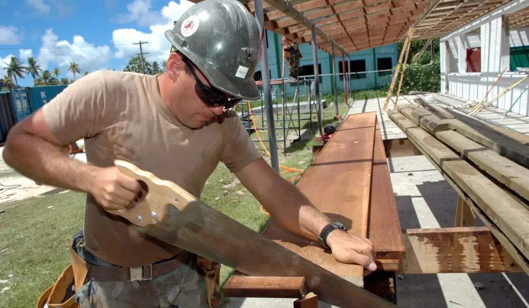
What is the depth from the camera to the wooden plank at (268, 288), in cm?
128.0
